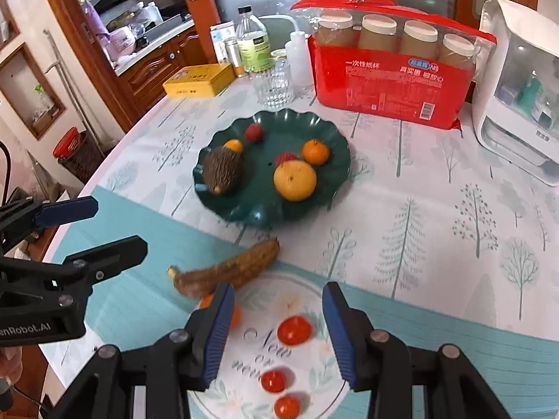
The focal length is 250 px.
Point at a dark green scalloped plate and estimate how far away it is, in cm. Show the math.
Pixel: (255, 202)
Edges: (194, 186), (348, 148)
Apparent size = √((348 - 194)² + (186 - 148)²) = 159 px
True size ≈ 23.9 cm
Depth = focal length × true size / apparent size = 250 × 23.9 / 159 = 37.6 cm
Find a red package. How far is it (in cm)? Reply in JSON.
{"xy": [389, 83], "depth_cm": 33.9}
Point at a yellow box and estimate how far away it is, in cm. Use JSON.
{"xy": [194, 81], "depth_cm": 52.3}
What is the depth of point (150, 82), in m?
1.206
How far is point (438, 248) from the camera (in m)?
0.276
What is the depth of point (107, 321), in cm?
29.4
